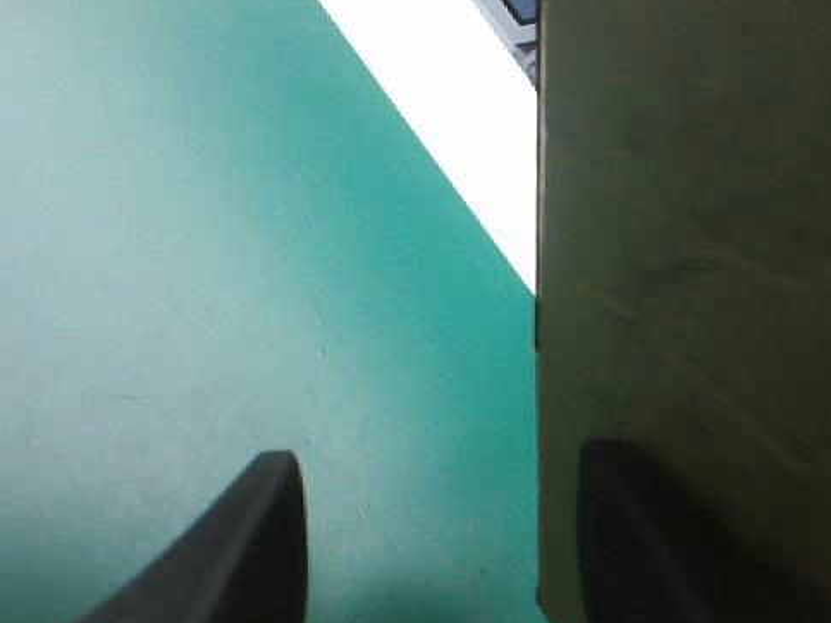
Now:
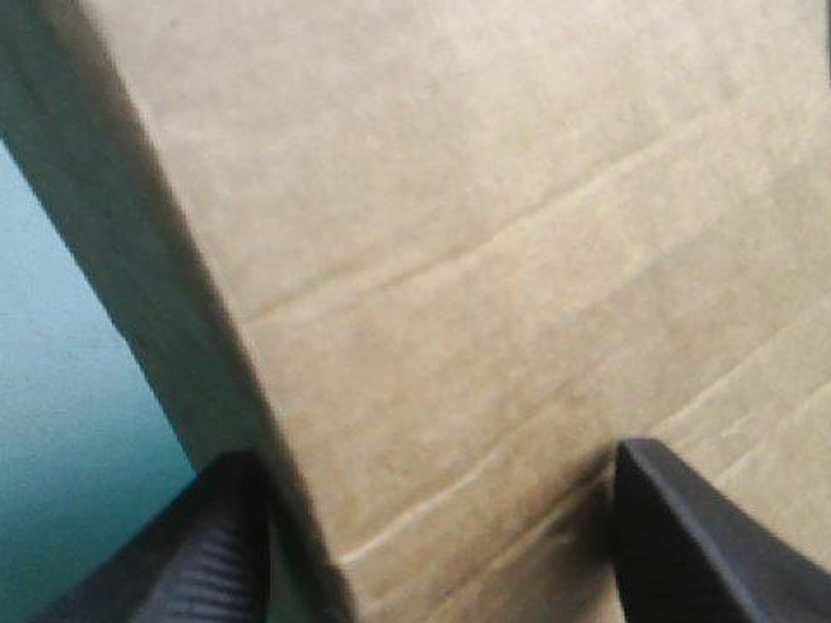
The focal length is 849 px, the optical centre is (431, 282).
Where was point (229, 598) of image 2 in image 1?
on the gripper
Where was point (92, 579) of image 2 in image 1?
on the gripper
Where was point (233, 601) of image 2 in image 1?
on the gripper
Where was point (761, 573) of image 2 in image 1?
on the gripper
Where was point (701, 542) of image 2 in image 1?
on the gripper
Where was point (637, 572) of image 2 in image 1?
on the gripper
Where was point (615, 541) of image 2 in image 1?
on the gripper
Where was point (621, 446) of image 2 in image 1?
on the gripper
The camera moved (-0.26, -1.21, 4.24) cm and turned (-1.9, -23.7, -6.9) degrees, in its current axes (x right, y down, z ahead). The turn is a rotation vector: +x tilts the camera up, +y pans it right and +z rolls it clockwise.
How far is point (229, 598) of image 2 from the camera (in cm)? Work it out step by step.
In image 1: it moves with the camera, so can't triangulate
Estimated depth ≈ 9.8 cm
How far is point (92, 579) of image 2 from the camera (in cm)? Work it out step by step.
In image 1: it moves with the camera, so can't triangulate
Estimated depth ≈ 8.4 cm
